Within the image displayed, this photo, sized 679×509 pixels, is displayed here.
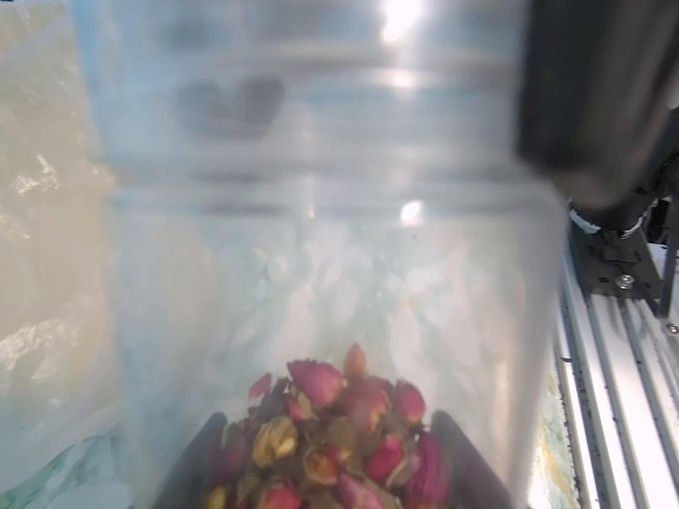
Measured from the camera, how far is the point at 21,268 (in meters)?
0.101

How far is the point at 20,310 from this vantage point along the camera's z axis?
10.1 cm

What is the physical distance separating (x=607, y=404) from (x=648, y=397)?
37mm

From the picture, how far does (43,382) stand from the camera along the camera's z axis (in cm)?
11.2

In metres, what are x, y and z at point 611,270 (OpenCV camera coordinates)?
(0.283, 0.016, 0.354)

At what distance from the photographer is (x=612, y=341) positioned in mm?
320

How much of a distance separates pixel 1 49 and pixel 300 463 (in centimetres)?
33.9

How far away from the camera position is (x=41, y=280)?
0.105 m

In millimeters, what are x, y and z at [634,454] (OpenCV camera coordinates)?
(230, 147, 268)

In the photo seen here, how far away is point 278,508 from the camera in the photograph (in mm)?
62

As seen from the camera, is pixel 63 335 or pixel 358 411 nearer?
pixel 63 335

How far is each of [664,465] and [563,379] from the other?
0.077m

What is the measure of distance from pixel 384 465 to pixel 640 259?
0.392m

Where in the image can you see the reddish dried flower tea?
(336, 439)

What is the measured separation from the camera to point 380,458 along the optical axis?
11.0cm

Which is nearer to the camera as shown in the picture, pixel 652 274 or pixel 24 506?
pixel 24 506

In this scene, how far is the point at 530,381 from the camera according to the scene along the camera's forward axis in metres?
0.295

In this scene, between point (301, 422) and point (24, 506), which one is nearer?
point (301, 422)
